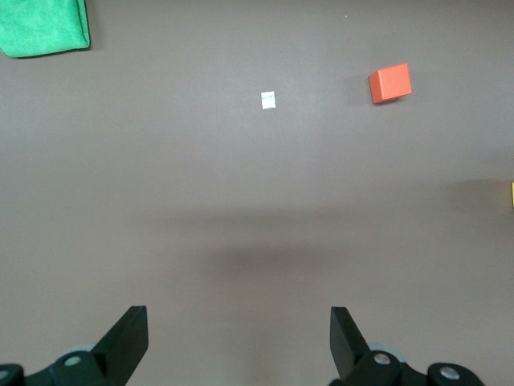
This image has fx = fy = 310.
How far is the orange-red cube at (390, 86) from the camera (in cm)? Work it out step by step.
True span: about 5.2 cm
Edge pixels: (386, 67), (394, 98)
Span in pixels = sqrt((394 - 386)^2 + (98 - 67)^2) = 32 px
Depth = focal length * true span / span in pixels = 310 * 5.2 / 32 = 50.4 cm
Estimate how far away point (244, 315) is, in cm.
63.9
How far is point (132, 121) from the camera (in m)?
0.58
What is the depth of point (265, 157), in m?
0.58
